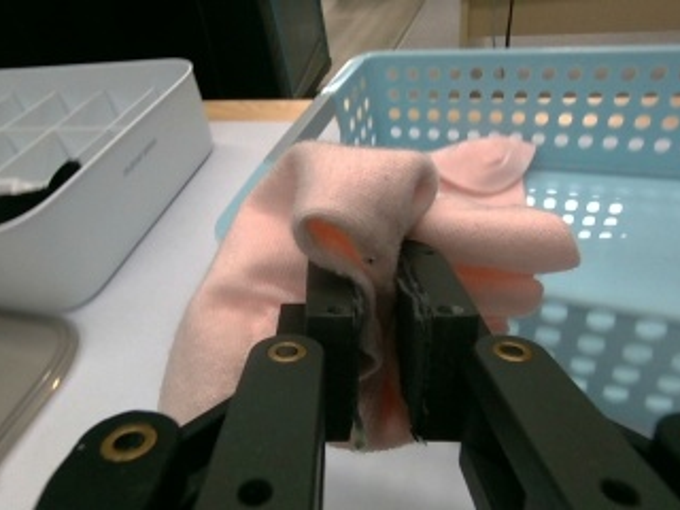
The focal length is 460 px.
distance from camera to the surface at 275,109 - 52.8 cm
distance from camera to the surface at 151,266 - 32.9 cm
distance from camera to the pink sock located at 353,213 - 8.6 cm
